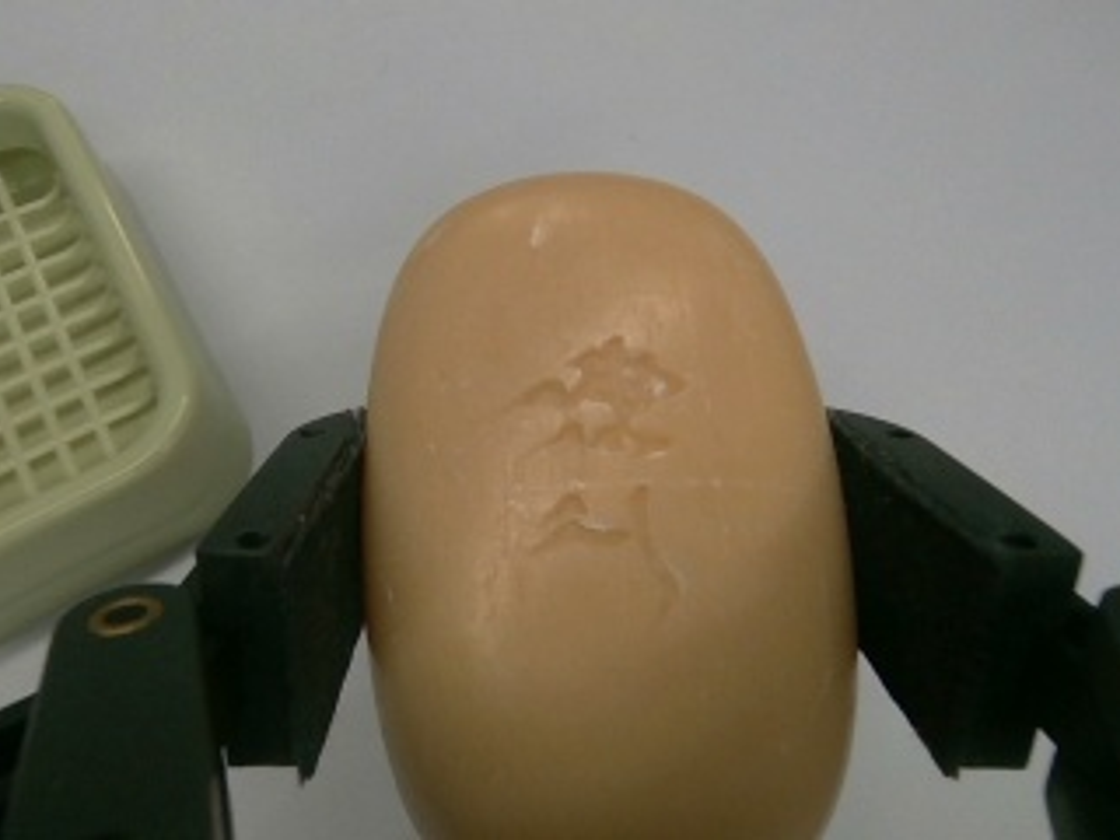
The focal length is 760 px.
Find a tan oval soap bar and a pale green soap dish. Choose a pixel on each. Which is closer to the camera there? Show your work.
Tan oval soap bar: at (610, 603), depth ≈ 7.2 cm
Pale green soap dish: at (12, 446), depth ≈ 16.3 cm
Depths: 7.2 < 16.3
Answer: tan oval soap bar
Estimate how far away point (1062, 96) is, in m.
0.23
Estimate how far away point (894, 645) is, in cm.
7.9
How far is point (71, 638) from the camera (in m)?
0.06
